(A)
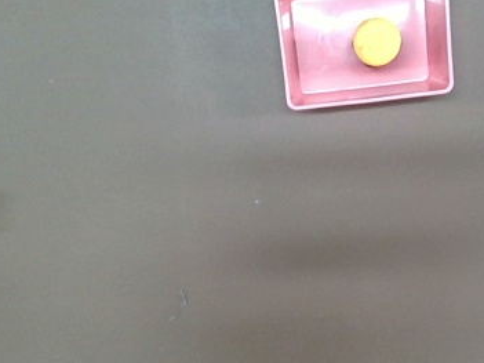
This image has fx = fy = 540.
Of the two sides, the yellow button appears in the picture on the right.
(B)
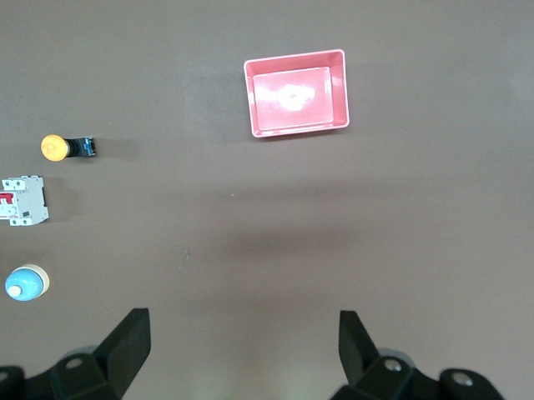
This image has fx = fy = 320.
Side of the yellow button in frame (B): left.
